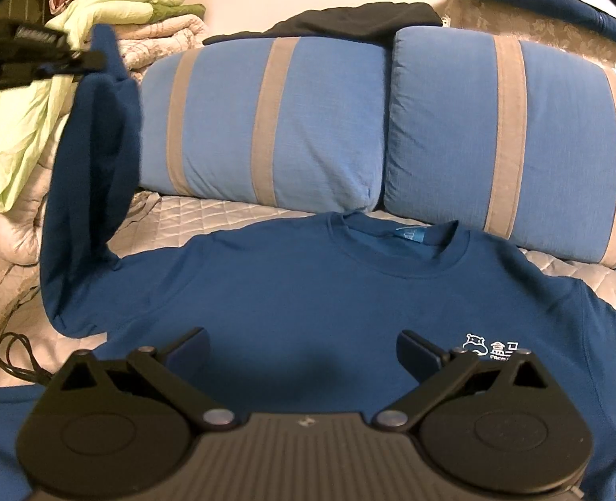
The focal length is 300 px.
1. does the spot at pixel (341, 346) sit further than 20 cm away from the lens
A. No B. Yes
B
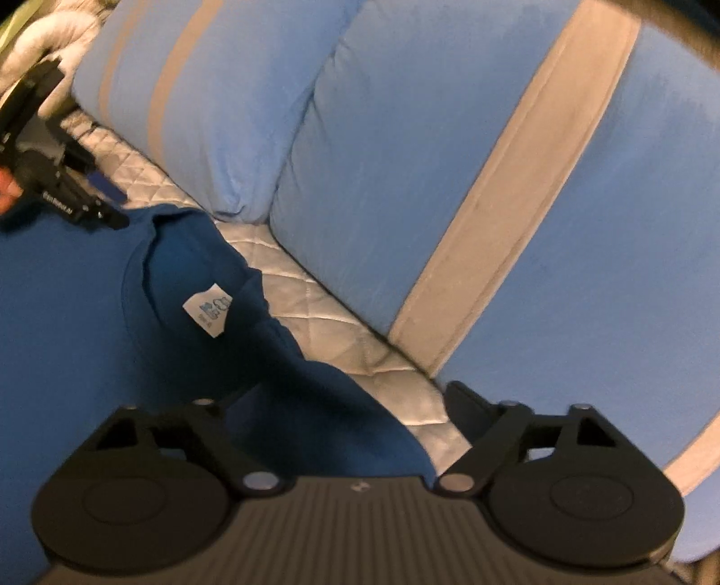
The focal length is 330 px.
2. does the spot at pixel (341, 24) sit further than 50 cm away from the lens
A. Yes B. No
B
